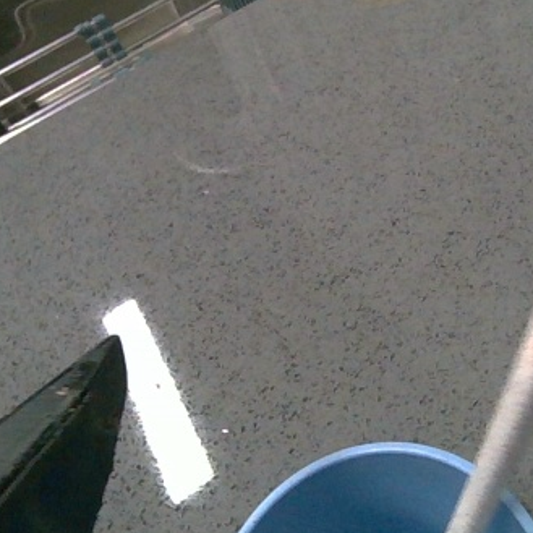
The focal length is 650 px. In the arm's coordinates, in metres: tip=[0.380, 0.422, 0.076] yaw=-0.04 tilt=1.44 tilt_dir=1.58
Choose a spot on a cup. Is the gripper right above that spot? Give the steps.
Cup: at (358, 517)
Where the gripper would land: (449, 531)
Error right in the image ≈ -0.031 m
Error up in the image ≈ 0.029 m
Image right, in the arm's axes = (cos(yaw), sin(yaw)) = (cos(-0.04), sin(-0.04)) = (0.999, -0.040)
Image up, in the arm's axes = (-sin(yaw), cos(yaw)) = (0.040, 0.999)
Move = error right × image right + error up × image up = -0.031 × (0.999, -0.040) + 0.029 × (0.040, 0.999) = (-0.030, 0.030) m
Target = tip + move = (0.380, 0.422) + (-0.030, 0.030) = (0.350, 0.452) m
Distance to move = √((-0.030)² + 0.030²) = 0.042 m
Lined up (within 0.02 m)? 0.042 ≥ 0.02, so no
